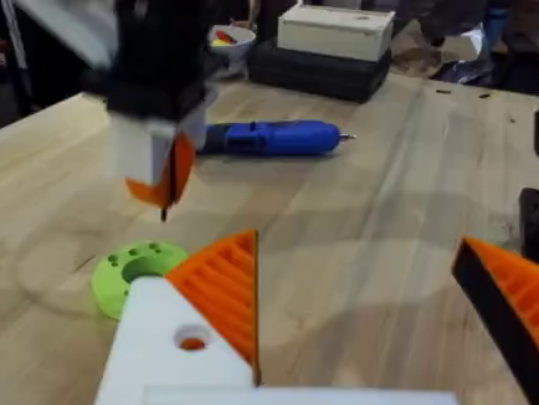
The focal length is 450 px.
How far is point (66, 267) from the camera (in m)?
0.426
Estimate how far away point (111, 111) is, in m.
0.290
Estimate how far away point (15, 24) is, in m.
2.492
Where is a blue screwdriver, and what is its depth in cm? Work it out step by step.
Pixel: (308, 137)
Endpoints: (278, 122), (278, 155)
Span in the image = 155 − 122 = 33 px
Actual span ≈ 4.4 cm
Distance = focal length × actual span / span in the image = 450 × 4.4 / 33 = 60.0 cm
